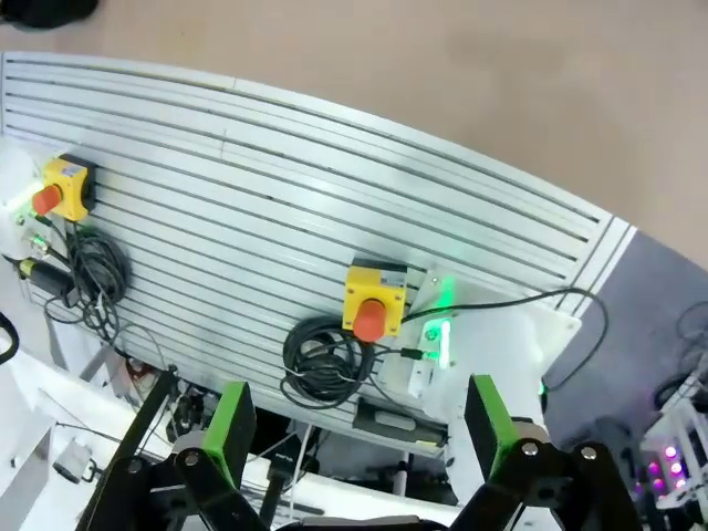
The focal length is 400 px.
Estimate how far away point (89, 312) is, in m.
0.655
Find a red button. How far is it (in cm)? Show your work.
Position in the image: (370, 323)
Endpoints: (367, 341), (371, 299)
Size in the image = √((371 - 367)² + (341 - 299)²) = 42 px
True size ≈ 5.0 cm
Distance = focal length · true size / size in the image = 400 · 5.0 / 42 = 47.6 cm
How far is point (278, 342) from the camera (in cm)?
63.7
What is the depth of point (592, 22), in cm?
21.4
